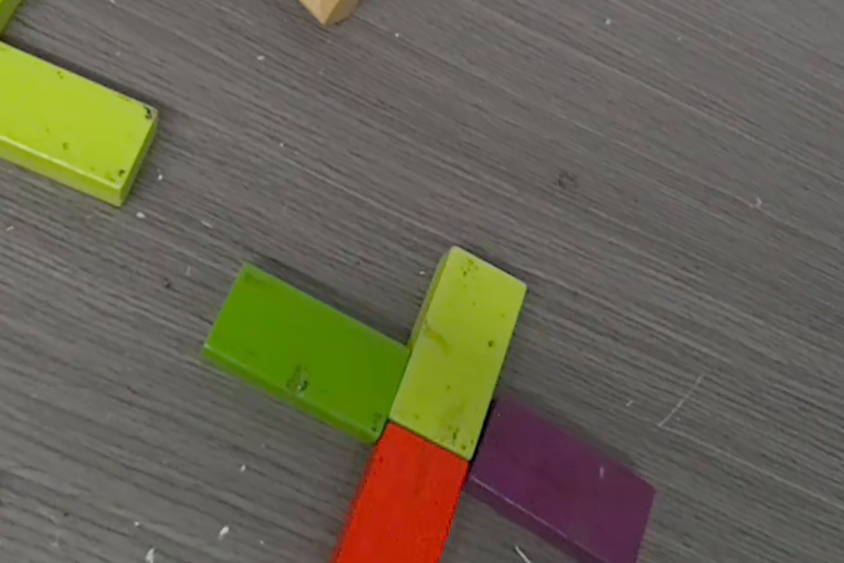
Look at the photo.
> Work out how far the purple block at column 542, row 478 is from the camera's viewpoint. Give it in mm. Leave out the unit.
271
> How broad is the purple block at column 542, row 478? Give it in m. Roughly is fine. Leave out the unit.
0.03
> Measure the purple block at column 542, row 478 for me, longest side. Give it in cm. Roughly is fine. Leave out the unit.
6
